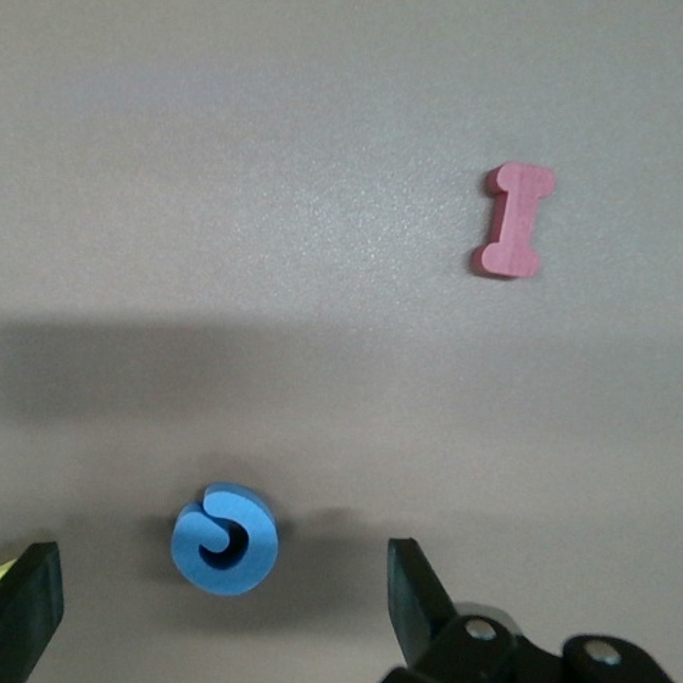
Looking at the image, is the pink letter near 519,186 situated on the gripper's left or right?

right

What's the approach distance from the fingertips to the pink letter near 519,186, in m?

0.007

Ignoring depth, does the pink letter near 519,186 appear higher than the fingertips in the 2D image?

yes

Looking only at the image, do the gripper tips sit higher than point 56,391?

no

